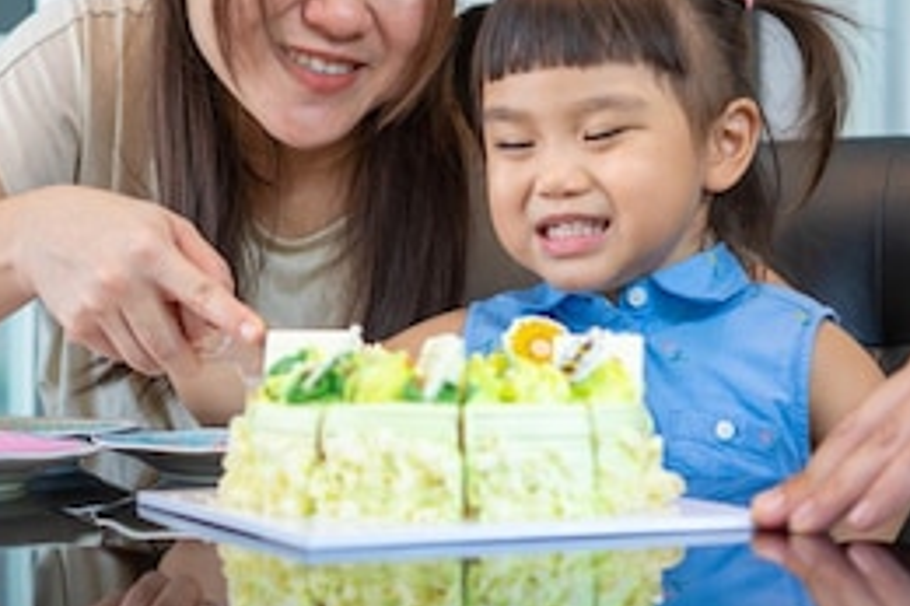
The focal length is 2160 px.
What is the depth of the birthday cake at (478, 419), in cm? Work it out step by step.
Edge pixels: (216, 492), (678, 480)
Actual span: about 18.3 cm
Span in the image = sqrt((678 - 216)^2 + (492 - 480)^2) = 462 px
Depth = focal length * actual span / span in the image = 2160 * 18.3 / 462 = 85.6 cm
